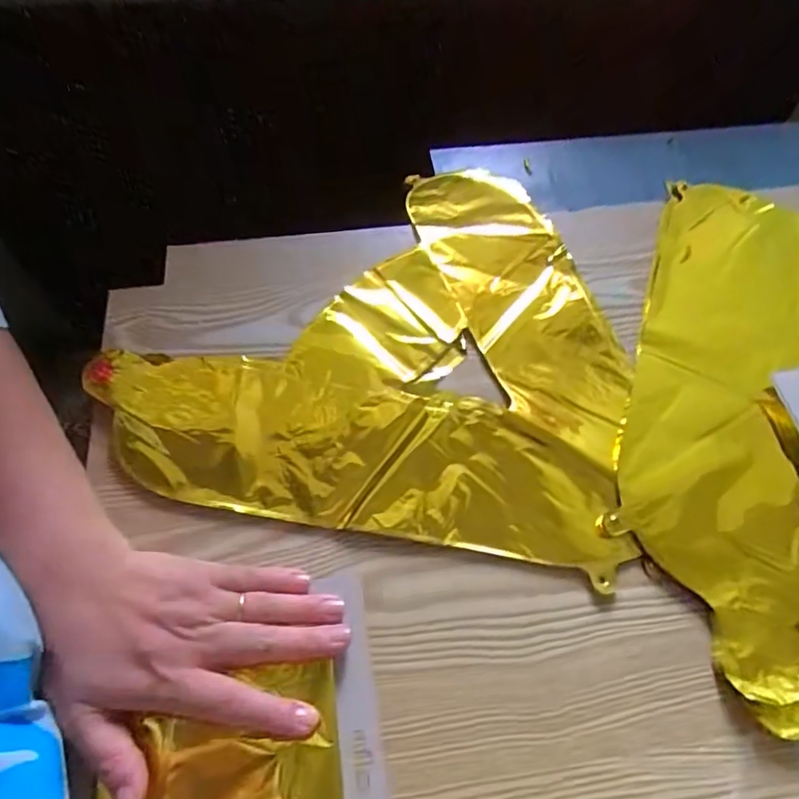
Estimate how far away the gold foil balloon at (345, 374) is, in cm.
42.0
